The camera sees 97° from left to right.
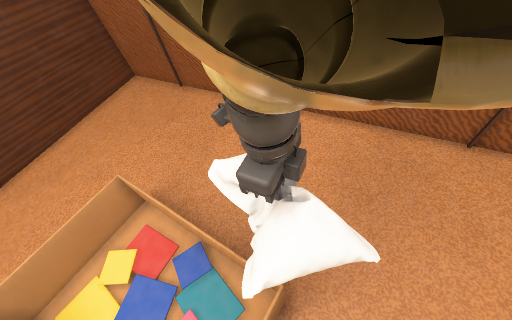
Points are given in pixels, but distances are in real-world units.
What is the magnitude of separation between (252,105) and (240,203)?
323 millimetres

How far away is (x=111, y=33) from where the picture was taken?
121.9 centimetres

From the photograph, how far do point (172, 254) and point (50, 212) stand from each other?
0.582 metres

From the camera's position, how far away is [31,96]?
40.20 inches

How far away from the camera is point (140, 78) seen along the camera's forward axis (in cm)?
140.4

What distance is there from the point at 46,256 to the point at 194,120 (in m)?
0.713

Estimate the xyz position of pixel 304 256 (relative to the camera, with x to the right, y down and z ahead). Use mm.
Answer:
(65, 130, 309)

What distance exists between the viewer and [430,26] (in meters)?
0.050

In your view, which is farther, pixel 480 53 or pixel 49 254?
pixel 49 254

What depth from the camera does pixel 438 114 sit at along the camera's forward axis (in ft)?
2.545

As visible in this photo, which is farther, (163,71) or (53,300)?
(163,71)

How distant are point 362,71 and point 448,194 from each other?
2.892ft

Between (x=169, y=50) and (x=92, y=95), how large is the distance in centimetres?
51.5

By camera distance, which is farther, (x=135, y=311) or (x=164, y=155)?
(x=164, y=155)

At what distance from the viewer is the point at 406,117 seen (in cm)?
83.6

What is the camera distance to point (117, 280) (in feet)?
2.254

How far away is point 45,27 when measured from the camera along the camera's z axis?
0.998 metres

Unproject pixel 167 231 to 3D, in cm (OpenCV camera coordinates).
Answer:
(-29.9, 24.1, 77.3)

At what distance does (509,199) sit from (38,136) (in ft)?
6.063

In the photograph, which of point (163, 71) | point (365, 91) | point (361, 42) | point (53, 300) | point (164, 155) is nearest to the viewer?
point (365, 91)

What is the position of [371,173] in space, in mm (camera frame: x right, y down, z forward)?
(405, 47, 802)

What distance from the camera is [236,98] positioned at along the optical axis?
105mm

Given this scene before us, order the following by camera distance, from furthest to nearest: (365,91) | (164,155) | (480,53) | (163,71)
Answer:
(163,71), (164,155), (365,91), (480,53)
